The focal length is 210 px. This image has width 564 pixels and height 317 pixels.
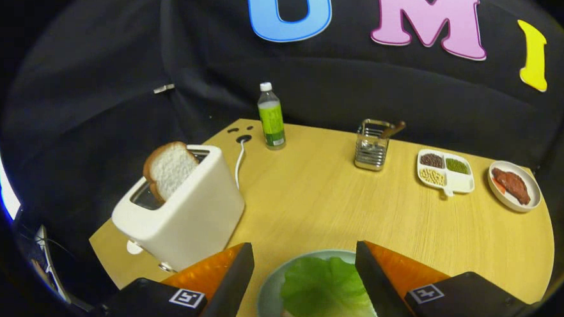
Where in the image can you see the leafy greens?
(326, 292)

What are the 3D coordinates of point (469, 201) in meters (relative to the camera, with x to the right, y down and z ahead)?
(0.414, 0.108, 0.318)

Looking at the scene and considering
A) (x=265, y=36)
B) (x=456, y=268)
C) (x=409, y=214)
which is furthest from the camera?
(x=265, y=36)

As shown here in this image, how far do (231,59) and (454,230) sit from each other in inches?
36.03

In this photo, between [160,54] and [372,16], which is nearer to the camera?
[372,16]

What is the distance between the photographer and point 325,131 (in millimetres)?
698

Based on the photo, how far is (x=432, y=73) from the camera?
0.44 metres

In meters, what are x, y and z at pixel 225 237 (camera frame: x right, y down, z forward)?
(-0.103, 0.158, 0.338)

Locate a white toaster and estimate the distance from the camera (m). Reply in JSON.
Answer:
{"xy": [182, 212], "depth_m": 0.240}

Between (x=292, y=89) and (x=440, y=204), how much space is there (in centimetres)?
60.5

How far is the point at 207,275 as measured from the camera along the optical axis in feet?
0.31

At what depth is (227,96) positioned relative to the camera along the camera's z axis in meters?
0.85

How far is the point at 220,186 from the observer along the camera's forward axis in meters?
0.32

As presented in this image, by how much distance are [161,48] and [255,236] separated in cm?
95.9

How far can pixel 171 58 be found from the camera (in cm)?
75.9

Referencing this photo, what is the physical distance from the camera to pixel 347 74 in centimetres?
57.4

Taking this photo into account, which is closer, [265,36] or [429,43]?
[429,43]

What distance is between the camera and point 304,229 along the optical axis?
1.166 feet

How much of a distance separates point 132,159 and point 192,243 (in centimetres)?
70.9
